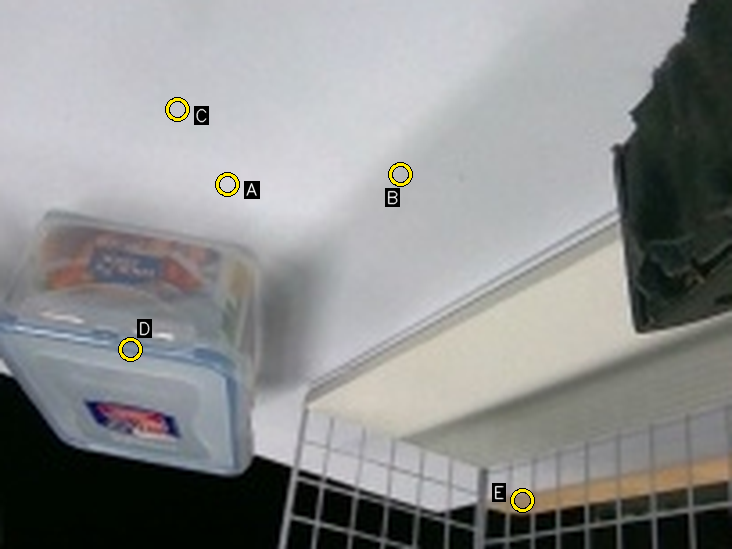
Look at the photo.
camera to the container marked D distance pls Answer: 343 millimeters
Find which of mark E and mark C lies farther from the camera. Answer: mark E
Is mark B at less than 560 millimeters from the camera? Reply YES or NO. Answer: YES
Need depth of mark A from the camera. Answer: 341 millimeters
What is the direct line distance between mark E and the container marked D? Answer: 430 millimeters
